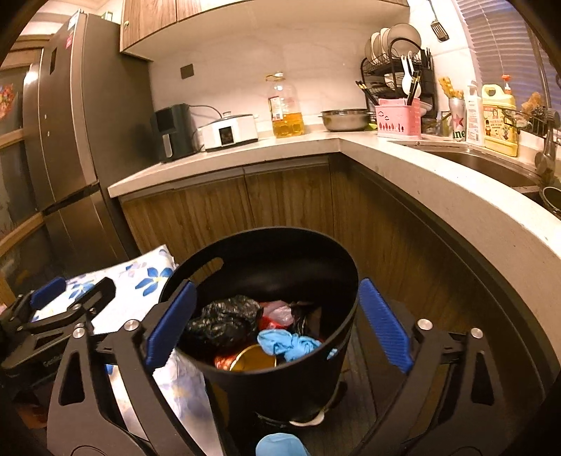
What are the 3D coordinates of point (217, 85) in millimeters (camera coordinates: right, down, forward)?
(-360, -822, 1046)

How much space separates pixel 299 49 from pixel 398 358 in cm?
138.9

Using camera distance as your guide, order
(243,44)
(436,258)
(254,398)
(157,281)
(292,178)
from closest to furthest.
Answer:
(254,398) < (436,258) < (157,281) < (292,178) < (243,44)

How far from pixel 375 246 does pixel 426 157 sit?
0.299 metres

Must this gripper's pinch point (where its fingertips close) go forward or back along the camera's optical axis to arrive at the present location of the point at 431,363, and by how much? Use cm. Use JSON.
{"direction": "back", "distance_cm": 8.4}

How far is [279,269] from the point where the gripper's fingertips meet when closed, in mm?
216

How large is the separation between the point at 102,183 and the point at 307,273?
37.07 inches

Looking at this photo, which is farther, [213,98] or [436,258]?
[213,98]

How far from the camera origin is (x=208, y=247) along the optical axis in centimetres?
30.2

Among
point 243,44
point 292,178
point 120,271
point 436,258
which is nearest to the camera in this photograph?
point 436,258

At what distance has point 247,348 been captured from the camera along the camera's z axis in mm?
238

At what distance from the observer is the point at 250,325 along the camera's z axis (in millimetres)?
258

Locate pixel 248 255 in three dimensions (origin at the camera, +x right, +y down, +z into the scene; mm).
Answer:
(-46, 50, 334)

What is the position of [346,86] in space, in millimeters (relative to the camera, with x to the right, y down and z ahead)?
(407, -813, 1034)

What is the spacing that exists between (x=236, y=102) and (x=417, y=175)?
1.155m

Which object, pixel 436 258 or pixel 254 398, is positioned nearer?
pixel 254 398

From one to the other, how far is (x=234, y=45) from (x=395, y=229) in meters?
1.307

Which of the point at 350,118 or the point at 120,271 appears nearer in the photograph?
the point at 120,271

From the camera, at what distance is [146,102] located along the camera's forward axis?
98.9 centimetres

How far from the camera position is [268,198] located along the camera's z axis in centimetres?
76.7

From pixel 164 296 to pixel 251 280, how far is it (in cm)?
16.0

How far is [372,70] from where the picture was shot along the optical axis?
0.880 metres

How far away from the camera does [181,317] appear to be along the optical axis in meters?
0.090

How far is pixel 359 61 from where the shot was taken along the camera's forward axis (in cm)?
94.5

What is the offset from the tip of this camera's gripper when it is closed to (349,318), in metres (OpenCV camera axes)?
(0.057, 0.040, 0.024)

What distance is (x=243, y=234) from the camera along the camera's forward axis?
12.66 inches

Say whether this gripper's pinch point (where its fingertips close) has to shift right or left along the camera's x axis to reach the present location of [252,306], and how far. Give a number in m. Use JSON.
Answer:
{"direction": "left", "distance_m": 0.035}
